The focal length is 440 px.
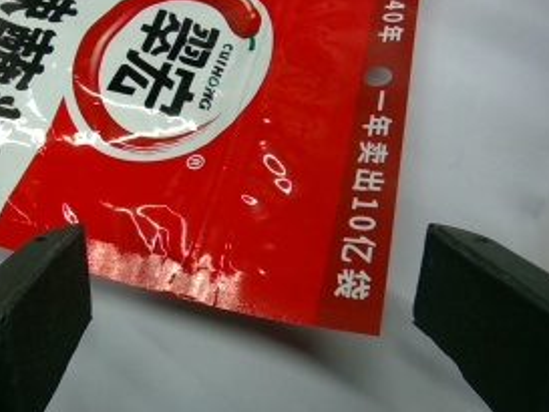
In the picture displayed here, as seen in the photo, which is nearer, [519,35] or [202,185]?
[202,185]

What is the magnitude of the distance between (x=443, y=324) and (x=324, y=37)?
0.323 ft

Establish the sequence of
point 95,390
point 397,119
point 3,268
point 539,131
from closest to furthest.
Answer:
point 3,268 < point 95,390 < point 397,119 < point 539,131

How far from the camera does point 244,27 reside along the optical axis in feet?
0.49

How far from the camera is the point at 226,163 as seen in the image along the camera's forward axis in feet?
0.40

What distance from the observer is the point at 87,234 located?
0.11 m

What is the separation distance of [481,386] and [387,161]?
5.9 centimetres

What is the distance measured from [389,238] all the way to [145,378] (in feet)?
0.22

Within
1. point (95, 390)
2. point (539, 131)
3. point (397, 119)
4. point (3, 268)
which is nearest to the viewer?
point (3, 268)

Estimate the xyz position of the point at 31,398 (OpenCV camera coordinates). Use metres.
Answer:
(-0.038, 0.030, 0.063)

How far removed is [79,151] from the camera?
0.401 feet

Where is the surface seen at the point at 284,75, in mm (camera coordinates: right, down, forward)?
(3, -41, 139)

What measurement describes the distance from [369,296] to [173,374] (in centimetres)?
5.0

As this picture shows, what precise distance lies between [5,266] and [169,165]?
0.199ft

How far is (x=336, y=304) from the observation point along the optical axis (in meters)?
0.10

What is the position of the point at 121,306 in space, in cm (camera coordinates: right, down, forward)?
(-4.0, 2.6, 11.0)

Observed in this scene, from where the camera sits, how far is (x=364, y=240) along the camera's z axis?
10.8 cm

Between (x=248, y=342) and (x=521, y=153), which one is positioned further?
(x=521, y=153)

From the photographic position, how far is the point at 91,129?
0.413 ft

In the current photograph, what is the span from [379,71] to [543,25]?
7.5 centimetres

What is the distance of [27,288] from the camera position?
6.2 centimetres

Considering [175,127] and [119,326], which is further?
[175,127]

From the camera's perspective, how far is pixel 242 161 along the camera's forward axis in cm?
12.3
